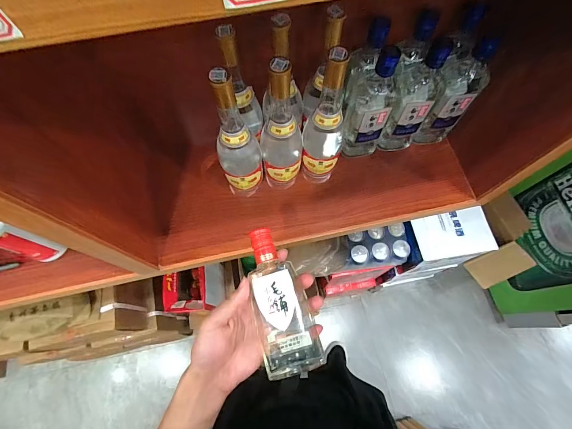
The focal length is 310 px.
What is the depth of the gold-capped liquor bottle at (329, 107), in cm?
50.9
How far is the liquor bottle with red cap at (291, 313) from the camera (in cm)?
34.8
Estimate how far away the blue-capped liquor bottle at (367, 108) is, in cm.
53.5
